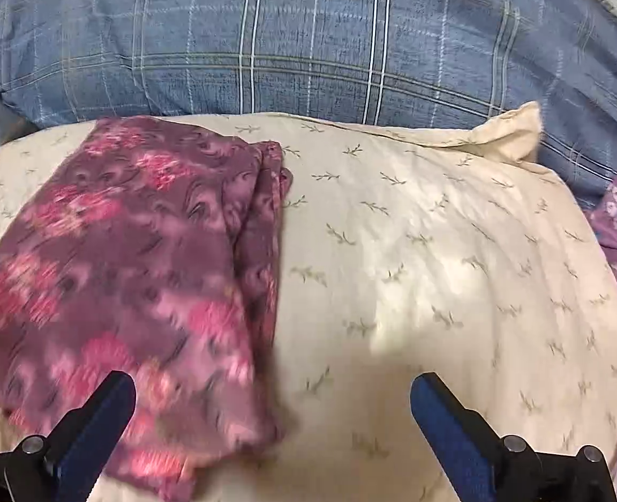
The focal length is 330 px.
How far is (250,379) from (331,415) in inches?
2.11

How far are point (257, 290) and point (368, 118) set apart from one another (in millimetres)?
276

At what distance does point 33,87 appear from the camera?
343mm

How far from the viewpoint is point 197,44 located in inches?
13.59

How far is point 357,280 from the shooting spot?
0.244 metres

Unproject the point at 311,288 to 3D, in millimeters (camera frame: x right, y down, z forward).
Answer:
(3, 26, 233)

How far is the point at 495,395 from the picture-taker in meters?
0.188

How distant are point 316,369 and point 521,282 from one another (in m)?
0.204

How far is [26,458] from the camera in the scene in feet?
0.147

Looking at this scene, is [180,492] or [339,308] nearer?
[180,492]

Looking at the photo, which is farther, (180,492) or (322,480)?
(322,480)

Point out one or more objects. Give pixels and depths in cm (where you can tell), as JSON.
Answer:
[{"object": "purple floral garment", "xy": [137, 286]}, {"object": "cream pillow", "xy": [426, 286], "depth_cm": 24.6}]

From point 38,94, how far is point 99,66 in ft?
0.434

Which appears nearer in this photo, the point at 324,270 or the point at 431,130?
the point at 324,270

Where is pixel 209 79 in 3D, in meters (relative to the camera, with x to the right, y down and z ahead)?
(-0.119, -0.221, 0.368)

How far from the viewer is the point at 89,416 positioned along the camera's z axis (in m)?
0.068

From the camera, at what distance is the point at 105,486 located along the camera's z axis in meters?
0.126

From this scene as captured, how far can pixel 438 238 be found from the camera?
27.9cm
